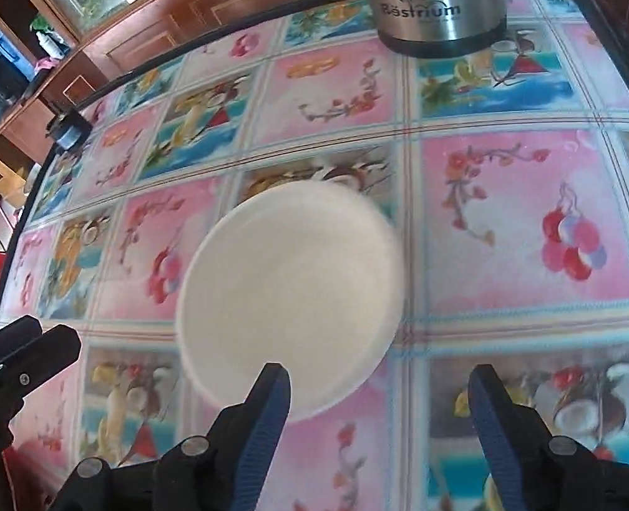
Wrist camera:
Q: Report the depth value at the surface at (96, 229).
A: Around 36.8 cm.
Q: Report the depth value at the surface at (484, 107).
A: Maybe 24.5 cm.
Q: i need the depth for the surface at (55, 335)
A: Around 14.0 cm.
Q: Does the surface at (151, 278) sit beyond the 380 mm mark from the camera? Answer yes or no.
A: no
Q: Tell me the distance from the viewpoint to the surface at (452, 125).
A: Roughly 24.8 cm.
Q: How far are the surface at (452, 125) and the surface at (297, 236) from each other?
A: Roughly 13.4 cm in a straight line.
